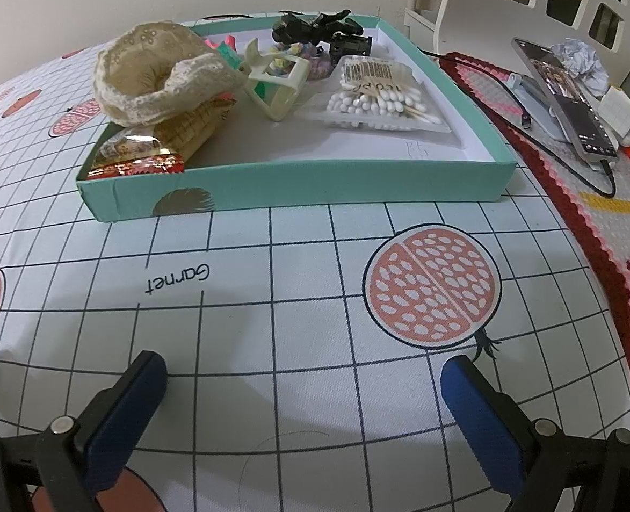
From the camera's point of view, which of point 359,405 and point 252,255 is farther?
point 252,255

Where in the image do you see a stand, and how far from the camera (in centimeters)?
(535, 106), 29.3 centimeters

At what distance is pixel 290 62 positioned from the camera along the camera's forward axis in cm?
21.1

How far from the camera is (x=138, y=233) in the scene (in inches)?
6.00

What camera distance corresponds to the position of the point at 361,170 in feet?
0.486

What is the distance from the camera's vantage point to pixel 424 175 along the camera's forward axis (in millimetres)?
154

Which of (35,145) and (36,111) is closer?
(35,145)

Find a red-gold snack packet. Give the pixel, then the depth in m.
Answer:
(132, 160), 0.134 m

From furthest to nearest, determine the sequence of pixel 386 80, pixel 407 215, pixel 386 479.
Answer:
pixel 386 80 → pixel 407 215 → pixel 386 479

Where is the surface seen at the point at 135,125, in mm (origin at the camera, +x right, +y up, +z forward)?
(-82, 61, 127)

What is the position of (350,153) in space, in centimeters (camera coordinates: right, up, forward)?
(2.2, 6.1, 19.1)

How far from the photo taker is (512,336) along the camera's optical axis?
0.414 feet

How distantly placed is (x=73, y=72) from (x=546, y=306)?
0.589 m

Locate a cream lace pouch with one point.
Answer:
[156,77]

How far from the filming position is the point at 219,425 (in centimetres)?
10.2

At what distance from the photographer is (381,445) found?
10.0 centimetres

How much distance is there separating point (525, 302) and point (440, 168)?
0.078 meters

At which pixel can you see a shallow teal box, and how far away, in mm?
(296, 190), 156 mm

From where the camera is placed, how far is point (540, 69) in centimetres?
24.9

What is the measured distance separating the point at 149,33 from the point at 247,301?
155 mm

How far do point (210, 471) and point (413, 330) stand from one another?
0.094 m
